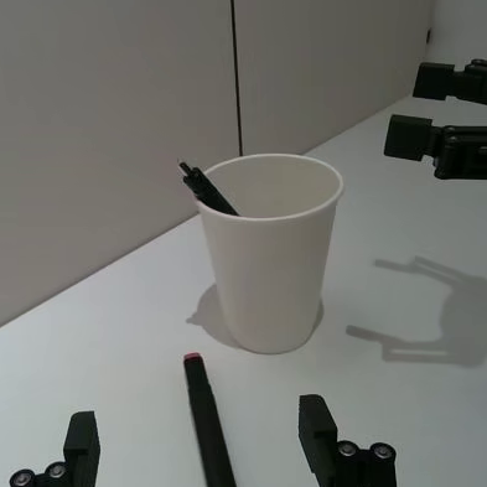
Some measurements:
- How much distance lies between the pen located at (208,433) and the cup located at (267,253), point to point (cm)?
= 10.3
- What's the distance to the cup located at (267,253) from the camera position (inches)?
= 10.5
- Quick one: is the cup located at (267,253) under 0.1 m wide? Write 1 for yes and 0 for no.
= 1
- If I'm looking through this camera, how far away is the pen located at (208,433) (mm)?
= 265
